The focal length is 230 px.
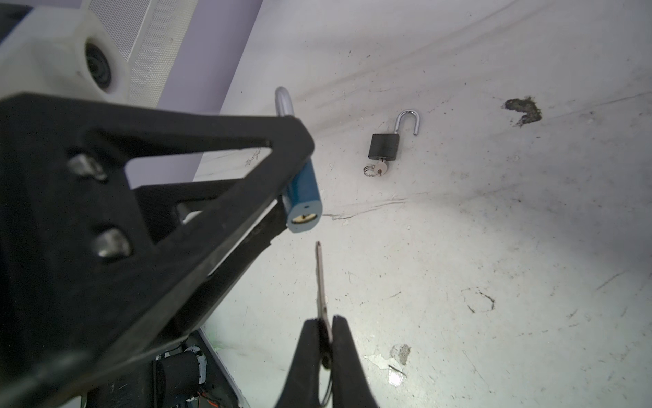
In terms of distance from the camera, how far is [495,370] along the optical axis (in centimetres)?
19.5

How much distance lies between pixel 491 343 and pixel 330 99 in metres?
0.32

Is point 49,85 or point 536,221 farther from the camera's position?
point 536,221

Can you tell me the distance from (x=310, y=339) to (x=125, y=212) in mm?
66

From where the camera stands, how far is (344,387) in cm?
6.2

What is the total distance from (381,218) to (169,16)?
0.40 m

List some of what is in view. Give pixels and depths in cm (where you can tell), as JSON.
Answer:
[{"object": "blue padlock", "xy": [302, 192], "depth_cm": 8.3}, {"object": "key", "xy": [321, 280]}]

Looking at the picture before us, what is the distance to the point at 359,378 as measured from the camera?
0.214 feet

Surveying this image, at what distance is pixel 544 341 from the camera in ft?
0.60

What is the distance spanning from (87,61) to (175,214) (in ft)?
0.24

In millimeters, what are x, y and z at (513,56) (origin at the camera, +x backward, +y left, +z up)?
(-227, -185, 137)

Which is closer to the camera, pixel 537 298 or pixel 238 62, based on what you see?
pixel 537 298

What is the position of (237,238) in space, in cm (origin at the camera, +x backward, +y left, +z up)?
(-6.9, 2.6, -0.9)

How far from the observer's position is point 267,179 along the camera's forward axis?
0.246 feet

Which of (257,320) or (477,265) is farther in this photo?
(257,320)

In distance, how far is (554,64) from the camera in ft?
0.69

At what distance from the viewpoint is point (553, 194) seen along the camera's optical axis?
194 millimetres

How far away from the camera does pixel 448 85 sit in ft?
0.84
